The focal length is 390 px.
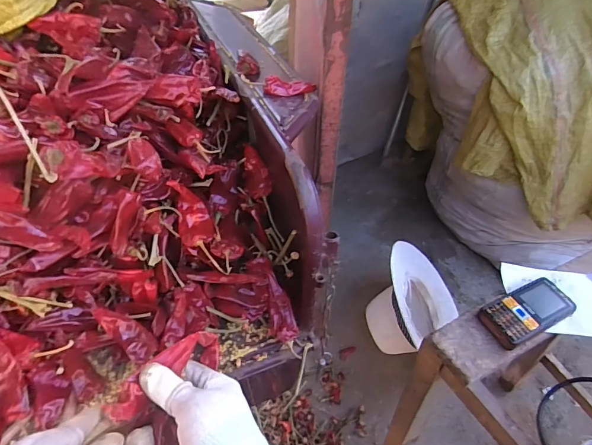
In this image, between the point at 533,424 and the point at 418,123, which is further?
the point at 418,123

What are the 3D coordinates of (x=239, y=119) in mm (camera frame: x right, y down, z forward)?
(-84, -158, 611)

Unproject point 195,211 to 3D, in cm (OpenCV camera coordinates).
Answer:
(-12.3, -1.4, 50.5)

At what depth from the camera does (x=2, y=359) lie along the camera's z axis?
42.9 cm

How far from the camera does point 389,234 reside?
3.856ft

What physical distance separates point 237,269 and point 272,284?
8.8 cm

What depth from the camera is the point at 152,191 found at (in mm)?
481

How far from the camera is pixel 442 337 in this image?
0.452 m

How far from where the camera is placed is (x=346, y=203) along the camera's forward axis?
1.414m

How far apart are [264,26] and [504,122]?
993 mm

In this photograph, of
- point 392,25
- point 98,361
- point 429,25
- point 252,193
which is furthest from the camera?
point 392,25

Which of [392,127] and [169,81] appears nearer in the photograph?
[169,81]

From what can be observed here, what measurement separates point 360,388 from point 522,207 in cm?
55.7

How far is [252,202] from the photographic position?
556 mm

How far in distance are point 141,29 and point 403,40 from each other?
36.35 inches

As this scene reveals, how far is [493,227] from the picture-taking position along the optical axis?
1024mm

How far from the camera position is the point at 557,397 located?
2.627 feet

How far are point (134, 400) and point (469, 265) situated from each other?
97.9cm

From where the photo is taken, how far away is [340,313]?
101.4 cm

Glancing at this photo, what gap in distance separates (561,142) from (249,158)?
0.643m

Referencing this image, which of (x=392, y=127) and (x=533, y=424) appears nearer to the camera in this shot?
(x=533, y=424)

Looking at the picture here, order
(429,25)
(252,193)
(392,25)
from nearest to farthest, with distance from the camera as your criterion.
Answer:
(252,193) < (429,25) < (392,25)

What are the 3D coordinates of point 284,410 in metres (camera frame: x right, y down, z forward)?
(-0.020, 0.372, 0.784)
